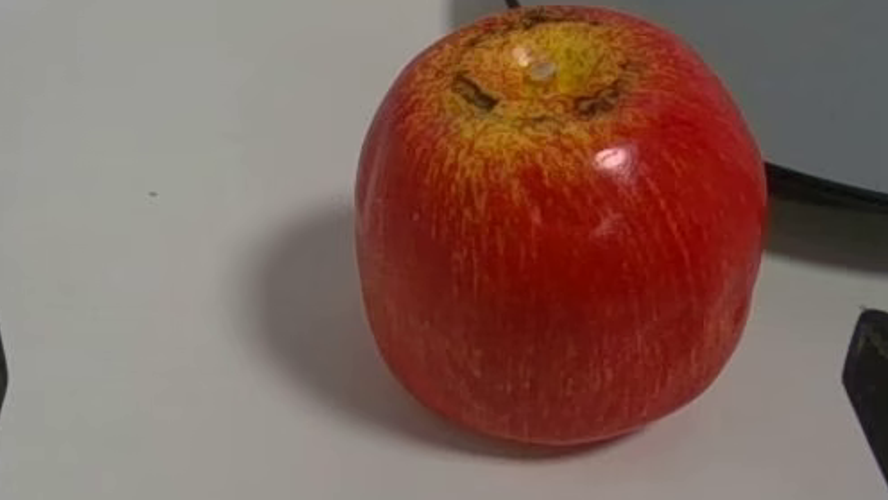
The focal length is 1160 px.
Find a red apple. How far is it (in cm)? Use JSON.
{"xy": [557, 178], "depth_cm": 18.7}
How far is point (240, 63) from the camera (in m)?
0.331
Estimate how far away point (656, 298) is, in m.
0.194
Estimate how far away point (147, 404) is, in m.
0.240
